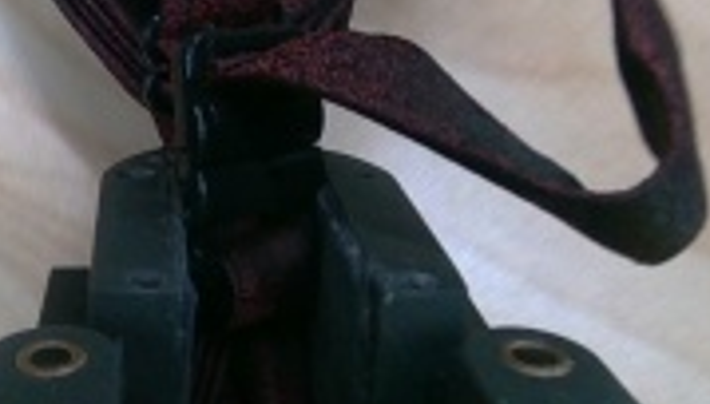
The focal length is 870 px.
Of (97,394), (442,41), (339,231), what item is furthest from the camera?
(442,41)

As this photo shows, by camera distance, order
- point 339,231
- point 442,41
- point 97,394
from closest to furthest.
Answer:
point 97,394 < point 339,231 < point 442,41

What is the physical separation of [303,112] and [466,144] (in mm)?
18

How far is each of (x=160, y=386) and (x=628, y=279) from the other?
0.090m

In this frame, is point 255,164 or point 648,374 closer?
point 255,164

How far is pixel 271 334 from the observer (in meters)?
0.097

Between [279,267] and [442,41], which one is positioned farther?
[442,41]

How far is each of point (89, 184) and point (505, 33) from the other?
0.068m

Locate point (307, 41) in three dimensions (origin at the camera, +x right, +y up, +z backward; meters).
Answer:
(-0.005, 0.017, -0.093)

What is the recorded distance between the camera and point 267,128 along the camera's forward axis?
95 millimetres

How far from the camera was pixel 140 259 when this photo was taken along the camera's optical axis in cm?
7.9

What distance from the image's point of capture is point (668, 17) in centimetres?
14.8

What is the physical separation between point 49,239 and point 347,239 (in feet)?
0.173

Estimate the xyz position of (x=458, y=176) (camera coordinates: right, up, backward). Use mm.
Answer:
(14, 4, -134)

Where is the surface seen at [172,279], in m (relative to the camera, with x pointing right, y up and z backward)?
(-0.016, -0.007, -0.077)

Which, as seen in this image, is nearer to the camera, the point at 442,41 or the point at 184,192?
the point at 184,192

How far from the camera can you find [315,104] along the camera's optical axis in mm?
97

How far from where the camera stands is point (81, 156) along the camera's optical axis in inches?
4.73

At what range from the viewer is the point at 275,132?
9.5cm

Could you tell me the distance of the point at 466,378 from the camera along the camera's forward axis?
7.6cm

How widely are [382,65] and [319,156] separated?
0.042 ft

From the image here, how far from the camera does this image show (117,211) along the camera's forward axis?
0.286ft
